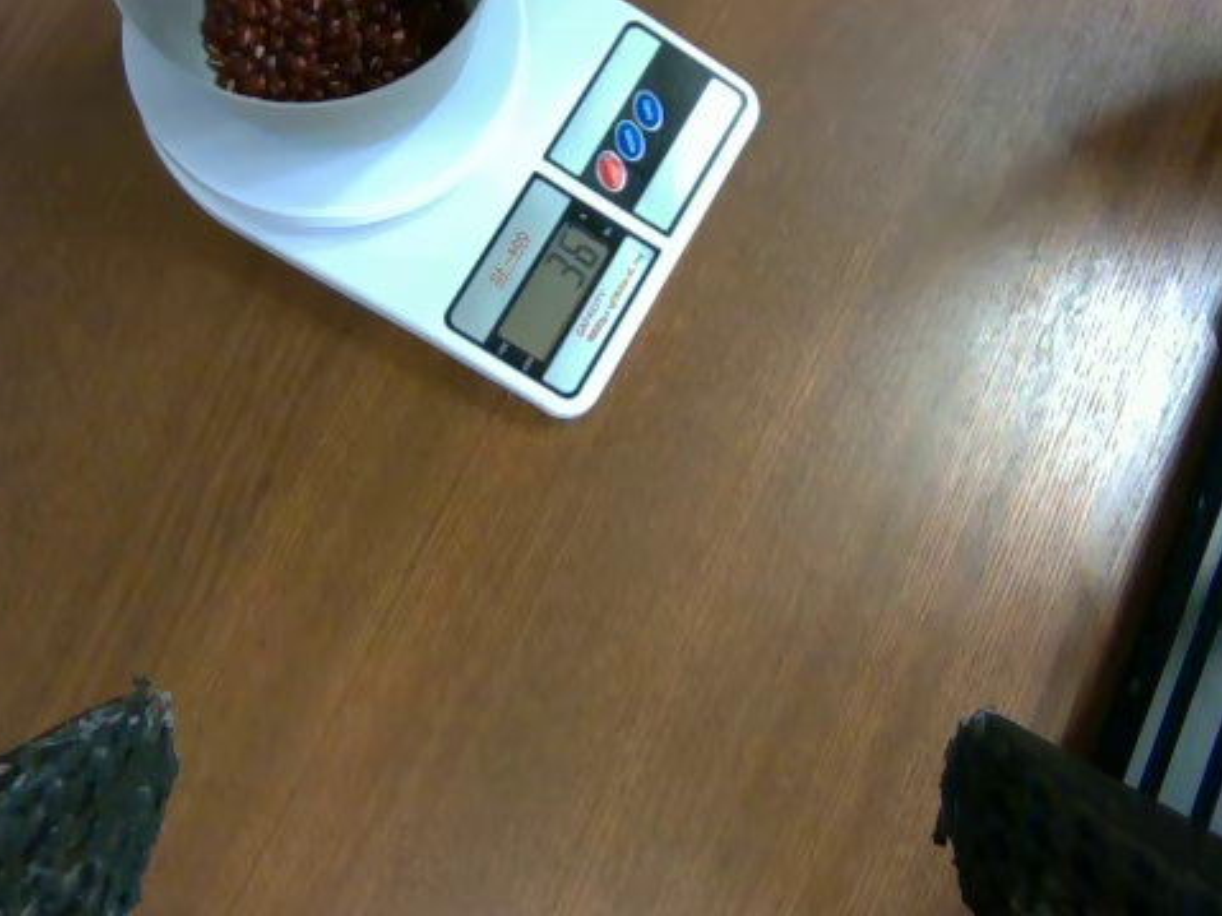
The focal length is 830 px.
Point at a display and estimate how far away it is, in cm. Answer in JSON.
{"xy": [567, 266], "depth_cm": 30.7}
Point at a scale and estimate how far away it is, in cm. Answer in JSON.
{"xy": [496, 215], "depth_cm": 30.4}
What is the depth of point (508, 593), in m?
0.307
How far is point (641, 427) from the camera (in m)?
0.318
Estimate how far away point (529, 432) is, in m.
0.316
